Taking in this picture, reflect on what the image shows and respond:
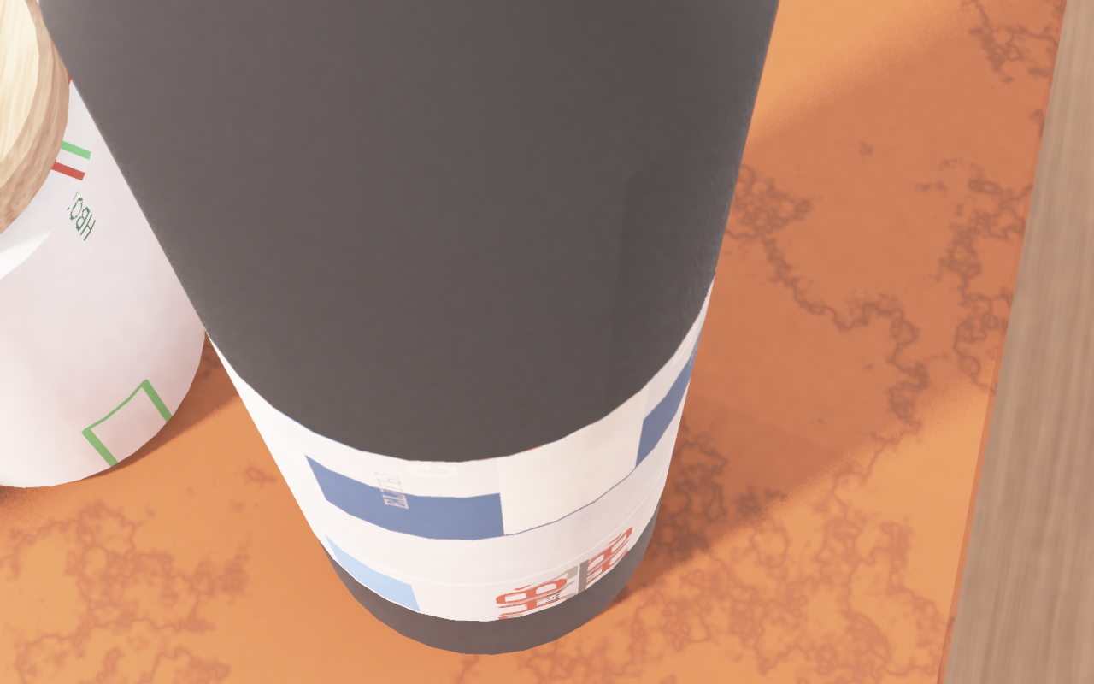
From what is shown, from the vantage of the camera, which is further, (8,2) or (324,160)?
(8,2)

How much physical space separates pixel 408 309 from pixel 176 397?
0.226m

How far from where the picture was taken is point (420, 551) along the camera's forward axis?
288 millimetres

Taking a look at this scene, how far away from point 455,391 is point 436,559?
3.62 inches

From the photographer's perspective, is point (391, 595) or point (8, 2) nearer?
point (8, 2)

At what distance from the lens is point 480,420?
21.9 cm

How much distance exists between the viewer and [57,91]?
0.964ft

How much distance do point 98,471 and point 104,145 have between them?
108mm

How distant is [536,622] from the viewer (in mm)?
354

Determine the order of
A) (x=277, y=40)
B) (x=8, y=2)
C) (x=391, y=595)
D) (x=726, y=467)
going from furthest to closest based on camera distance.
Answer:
(x=726, y=467), (x=391, y=595), (x=8, y=2), (x=277, y=40)

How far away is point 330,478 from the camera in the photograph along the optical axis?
10.25 inches

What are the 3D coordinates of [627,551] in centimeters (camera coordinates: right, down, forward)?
(1.8, 4.7, 34.8)

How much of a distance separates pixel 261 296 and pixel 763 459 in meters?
0.231

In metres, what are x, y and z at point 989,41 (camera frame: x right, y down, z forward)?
(0.126, -0.086, 0.444)

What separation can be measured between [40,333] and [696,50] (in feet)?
0.650

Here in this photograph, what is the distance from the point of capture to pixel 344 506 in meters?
0.275

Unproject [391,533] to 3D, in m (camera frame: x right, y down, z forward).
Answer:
(-0.028, 0.035, 0.280)

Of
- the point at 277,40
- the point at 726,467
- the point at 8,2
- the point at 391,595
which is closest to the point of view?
the point at 277,40

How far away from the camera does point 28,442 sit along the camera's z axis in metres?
0.360

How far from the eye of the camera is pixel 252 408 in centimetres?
25.8

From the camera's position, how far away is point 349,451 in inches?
9.37

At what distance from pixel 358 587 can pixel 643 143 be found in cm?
21.3

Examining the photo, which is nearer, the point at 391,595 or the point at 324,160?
the point at 324,160
